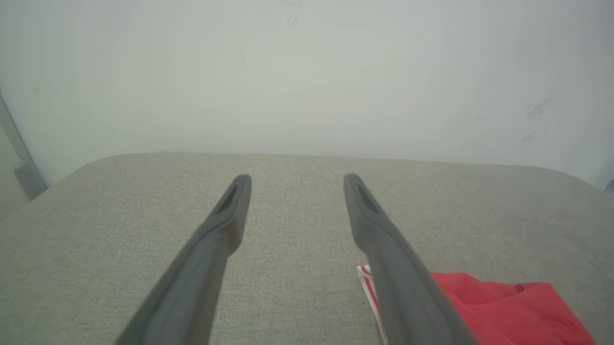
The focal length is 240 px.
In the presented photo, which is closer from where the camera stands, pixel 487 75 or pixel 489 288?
pixel 489 288

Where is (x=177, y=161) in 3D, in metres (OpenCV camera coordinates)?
(-0.240, -0.004, 0.437)

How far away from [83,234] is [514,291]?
0.48m

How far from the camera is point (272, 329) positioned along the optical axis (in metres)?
0.19

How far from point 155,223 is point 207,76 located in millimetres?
391

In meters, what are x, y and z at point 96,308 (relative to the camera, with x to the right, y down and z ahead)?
(-0.183, 0.128, 0.195)

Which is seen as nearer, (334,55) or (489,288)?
(489,288)

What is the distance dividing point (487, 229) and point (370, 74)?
16.36 inches

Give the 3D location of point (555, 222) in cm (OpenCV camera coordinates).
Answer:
(38.6, 9.2, 34.3)

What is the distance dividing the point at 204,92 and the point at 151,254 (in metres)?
0.43

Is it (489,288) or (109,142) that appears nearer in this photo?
(489,288)

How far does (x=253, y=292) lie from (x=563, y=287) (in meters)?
0.34

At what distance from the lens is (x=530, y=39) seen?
0.56 metres

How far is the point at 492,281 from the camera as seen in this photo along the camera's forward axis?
0.25 metres

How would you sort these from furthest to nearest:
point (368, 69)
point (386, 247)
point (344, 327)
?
point (368, 69) > point (344, 327) > point (386, 247)

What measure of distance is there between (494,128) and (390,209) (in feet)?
1.86

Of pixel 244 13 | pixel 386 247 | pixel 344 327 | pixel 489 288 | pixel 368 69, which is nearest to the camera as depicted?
pixel 386 247

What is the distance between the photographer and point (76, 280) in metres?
0.21

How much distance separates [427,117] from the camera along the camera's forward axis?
2.106ft

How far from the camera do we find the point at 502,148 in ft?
2.30

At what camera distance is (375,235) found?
0.07 m

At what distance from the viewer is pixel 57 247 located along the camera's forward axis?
0.811ft

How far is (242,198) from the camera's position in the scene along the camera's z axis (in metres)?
0.09
